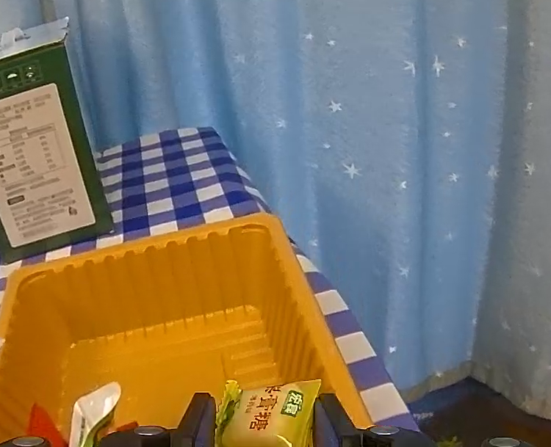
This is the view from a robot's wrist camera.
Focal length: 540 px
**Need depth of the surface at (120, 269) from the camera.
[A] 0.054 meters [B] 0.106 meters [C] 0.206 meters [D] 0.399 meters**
D

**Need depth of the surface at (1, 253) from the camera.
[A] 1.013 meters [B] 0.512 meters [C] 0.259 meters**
B

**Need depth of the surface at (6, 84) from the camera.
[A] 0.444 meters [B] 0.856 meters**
A

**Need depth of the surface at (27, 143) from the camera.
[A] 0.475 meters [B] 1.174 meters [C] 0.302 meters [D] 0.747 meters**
A

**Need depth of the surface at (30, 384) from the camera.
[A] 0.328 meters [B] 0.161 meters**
A

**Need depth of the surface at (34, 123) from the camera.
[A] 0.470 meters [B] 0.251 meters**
A

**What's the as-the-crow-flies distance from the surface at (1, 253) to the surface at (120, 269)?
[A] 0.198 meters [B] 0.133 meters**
A

